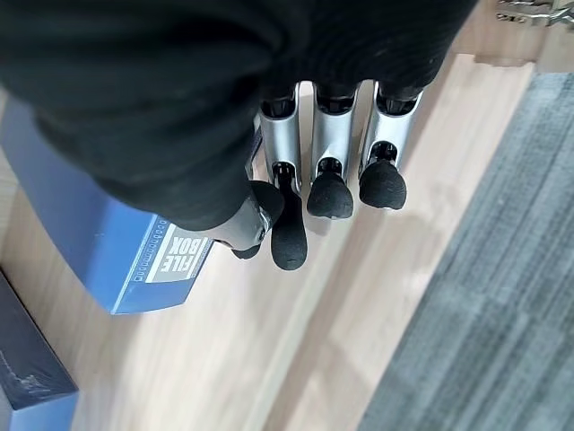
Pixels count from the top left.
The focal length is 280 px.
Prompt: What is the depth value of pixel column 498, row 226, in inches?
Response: 18.3 inches

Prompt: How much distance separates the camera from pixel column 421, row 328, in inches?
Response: 19.9 inches

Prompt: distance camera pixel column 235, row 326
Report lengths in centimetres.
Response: 18.2 centimetres

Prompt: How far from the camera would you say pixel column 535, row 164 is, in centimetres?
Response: 44.9 centimetres

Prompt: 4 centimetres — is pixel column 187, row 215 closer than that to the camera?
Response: no

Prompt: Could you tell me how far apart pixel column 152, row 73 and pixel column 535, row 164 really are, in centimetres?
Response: 60.5 centimetres

